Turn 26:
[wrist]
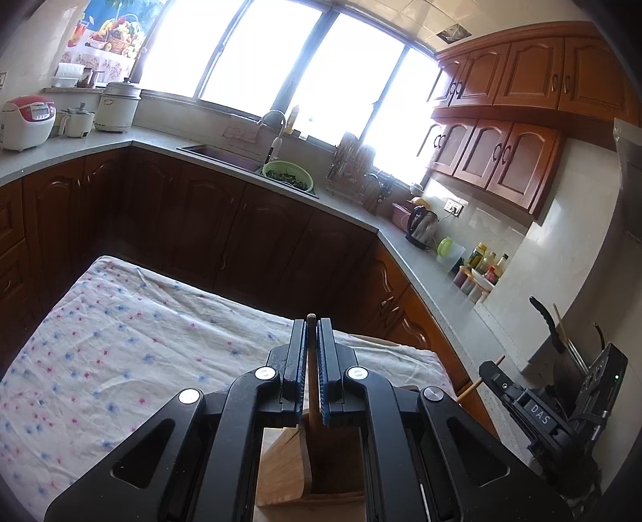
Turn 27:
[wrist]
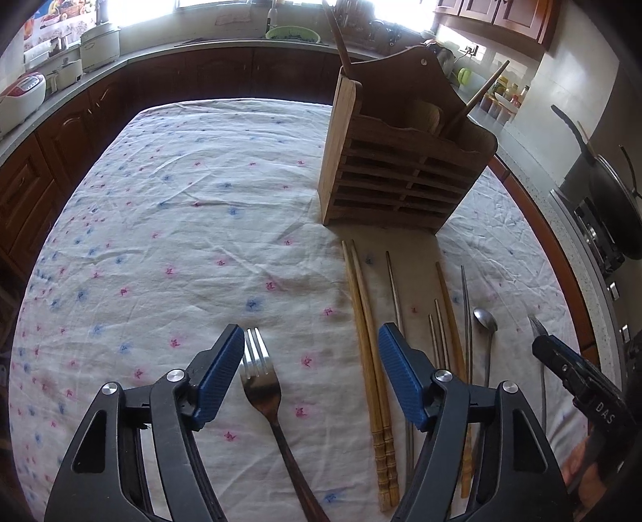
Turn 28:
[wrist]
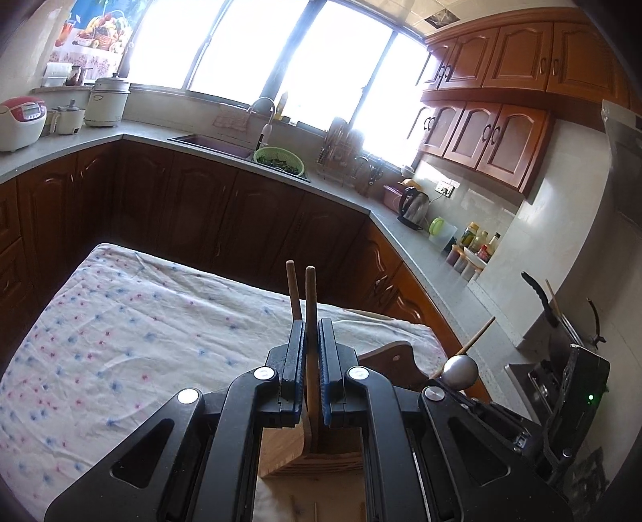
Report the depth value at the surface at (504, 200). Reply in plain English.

That's 98 centimeters.

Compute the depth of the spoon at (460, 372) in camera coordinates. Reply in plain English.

That's 17 centimeters.

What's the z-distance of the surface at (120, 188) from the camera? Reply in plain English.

That's 103 centimeters.

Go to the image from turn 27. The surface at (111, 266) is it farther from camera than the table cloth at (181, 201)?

no

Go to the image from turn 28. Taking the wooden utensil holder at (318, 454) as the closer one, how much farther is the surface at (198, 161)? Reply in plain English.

It's 91 centimeters farther away.

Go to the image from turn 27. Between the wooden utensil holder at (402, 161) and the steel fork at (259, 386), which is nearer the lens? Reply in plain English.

The steel fork.

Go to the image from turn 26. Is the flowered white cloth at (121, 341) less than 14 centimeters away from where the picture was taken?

no

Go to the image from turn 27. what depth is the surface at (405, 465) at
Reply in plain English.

Approximately 13 centimeters.

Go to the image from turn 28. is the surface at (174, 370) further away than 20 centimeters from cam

yes

